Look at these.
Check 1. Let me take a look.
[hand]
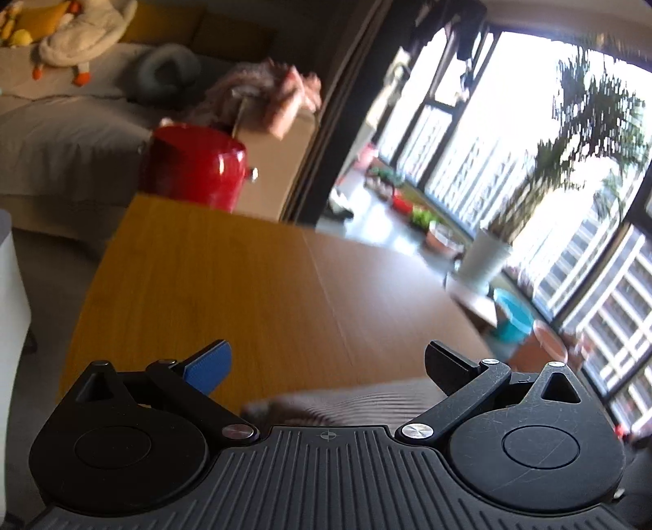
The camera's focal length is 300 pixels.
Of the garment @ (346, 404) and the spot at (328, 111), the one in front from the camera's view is the garment @ (346, 404).
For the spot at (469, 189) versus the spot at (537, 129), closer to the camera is the spot at (537, 129).
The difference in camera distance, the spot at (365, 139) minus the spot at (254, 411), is 157 cm.
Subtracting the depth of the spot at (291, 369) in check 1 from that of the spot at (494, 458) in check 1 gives -22 cm.
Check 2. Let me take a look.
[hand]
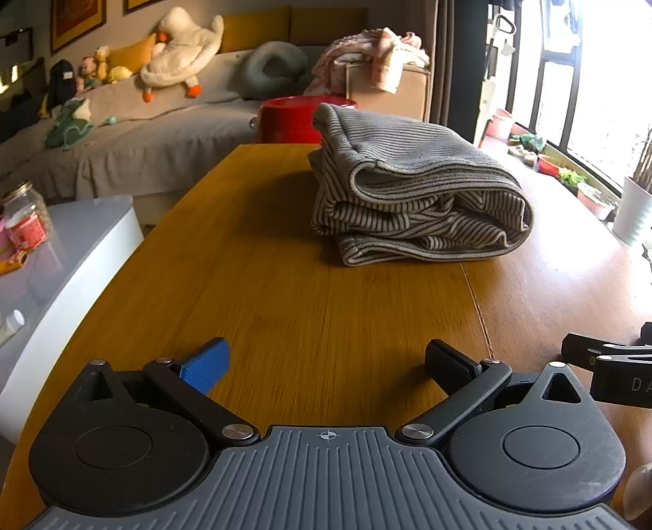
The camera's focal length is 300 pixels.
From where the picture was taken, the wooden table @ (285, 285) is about 20 cm away.
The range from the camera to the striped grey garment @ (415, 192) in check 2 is 19 cm.
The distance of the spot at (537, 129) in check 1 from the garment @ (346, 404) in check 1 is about 264 cm.
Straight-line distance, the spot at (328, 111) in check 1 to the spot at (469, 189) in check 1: 205 cm.
